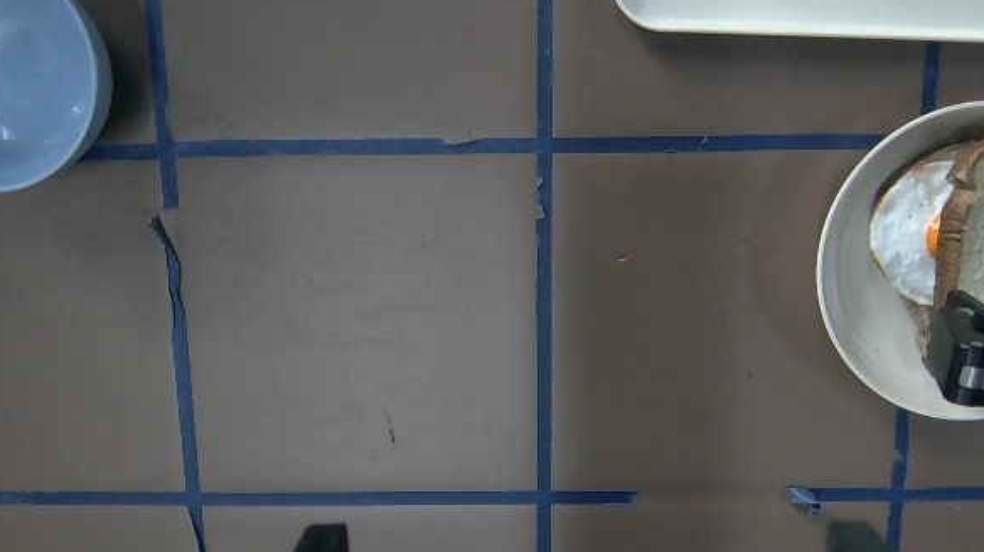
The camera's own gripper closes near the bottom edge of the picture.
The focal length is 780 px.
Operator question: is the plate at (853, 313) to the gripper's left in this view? No
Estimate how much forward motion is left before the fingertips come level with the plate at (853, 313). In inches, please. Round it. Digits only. 13
